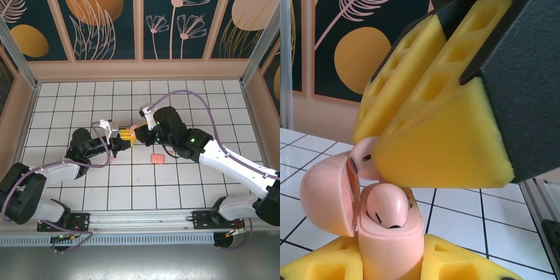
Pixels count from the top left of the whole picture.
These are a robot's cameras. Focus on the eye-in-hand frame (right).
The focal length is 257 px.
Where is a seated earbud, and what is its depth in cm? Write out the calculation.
Location: (386, 207)
Endpoints: (366, 200), (407, 211)
Span in the image = sqrt((407 - 366)^2 + (211 - 200)^2) = 42 px
Physical span: about 1.3 cm
Distance = focal length * physical span / span in the image = 257 * 1.3 / 42 = 8.0 cm
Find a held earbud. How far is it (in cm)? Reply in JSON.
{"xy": [364, 157], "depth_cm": 8.5}
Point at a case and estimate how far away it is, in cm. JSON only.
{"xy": [388, 249], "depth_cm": 7.0}
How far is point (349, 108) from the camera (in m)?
0.776
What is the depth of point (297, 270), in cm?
6.5
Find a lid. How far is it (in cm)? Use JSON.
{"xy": [326, 200], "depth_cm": 7.1}
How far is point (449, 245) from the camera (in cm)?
8.0
